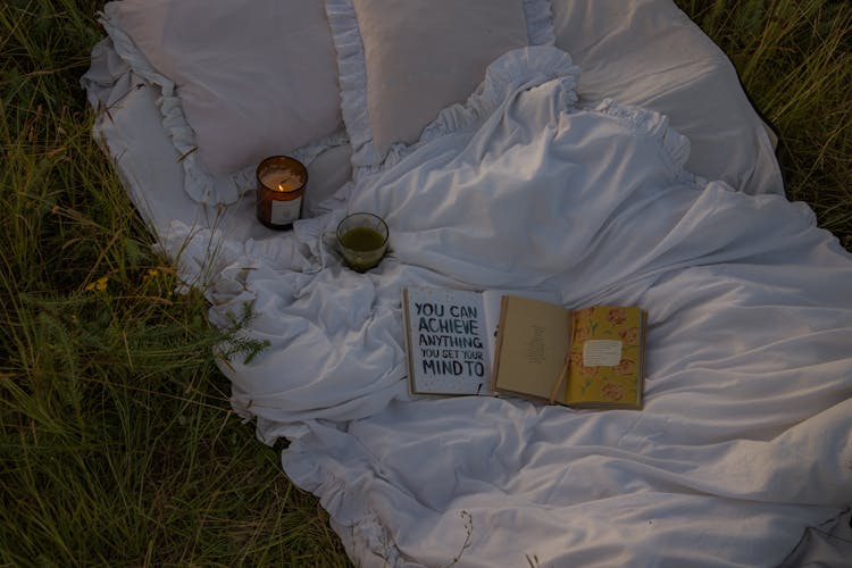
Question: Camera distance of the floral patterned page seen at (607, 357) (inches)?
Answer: roughly 82.1 inches

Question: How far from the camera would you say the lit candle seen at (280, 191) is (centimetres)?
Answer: roughly 222.1 centimetres

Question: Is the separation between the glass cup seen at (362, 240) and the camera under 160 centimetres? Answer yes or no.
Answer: no

